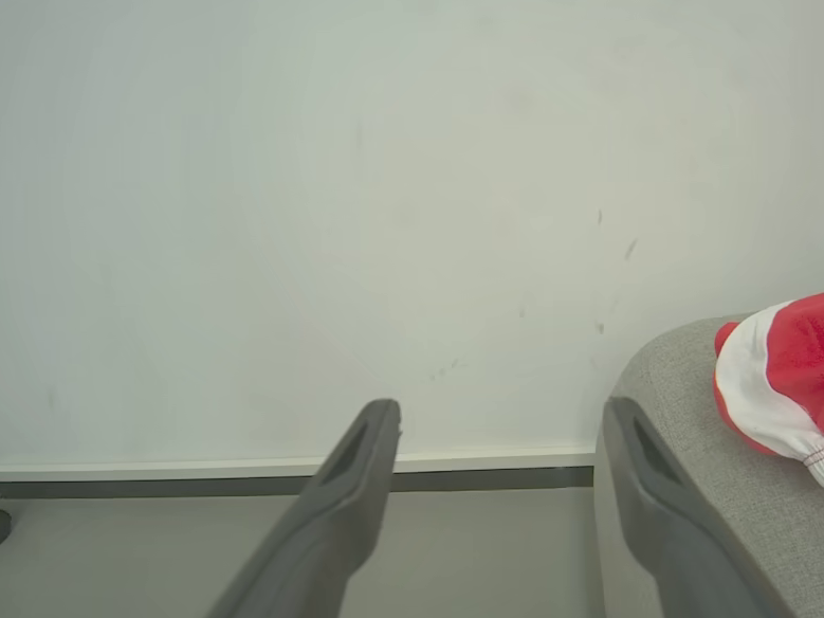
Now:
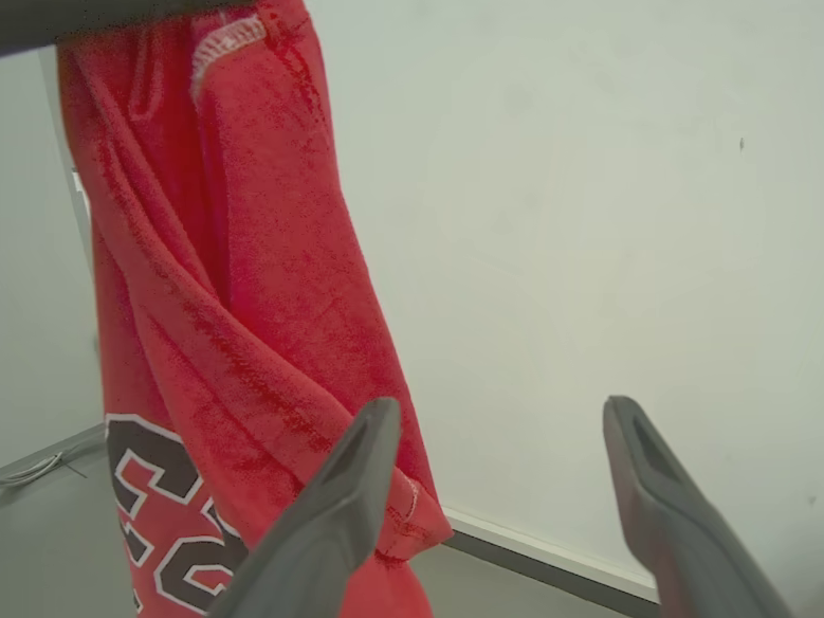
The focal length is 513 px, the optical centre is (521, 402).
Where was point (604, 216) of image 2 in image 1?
[312, 97]
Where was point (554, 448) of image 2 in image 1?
[362, 358]
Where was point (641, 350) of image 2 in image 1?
[403, 232]
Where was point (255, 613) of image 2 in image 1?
on the gripper
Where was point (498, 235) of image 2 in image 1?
[212, 148]
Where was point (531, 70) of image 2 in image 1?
out of view
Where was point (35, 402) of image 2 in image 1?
out of view
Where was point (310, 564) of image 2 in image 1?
on the gripper
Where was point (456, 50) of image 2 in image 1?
out of view
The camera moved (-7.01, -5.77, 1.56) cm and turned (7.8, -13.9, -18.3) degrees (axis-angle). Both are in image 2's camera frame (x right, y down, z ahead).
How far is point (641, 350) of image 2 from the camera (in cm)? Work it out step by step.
Match in image 1: (403, 232)
Lens distortion: small
Corrected for the turn = (403, 232) rotated by (-7.8, 13.9, 18.3) degrees = (575, 300)
Shift in x = 575 - 641 = -66 px
Pixels from centre = 575 - 521 = 54 px
Depth = (focal length * move right - pixels from centre * move ahead) / shift = (513 * (-7.01) - 54 * 1.56) / (-66) = (-3596.13 - 84.24) / (-66) = -3680.37 / (-66) = 55.8 cm
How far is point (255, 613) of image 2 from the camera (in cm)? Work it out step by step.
Match in image 1: it moves with the camera, so can't triangulate
Depth ~ 6.6 cm
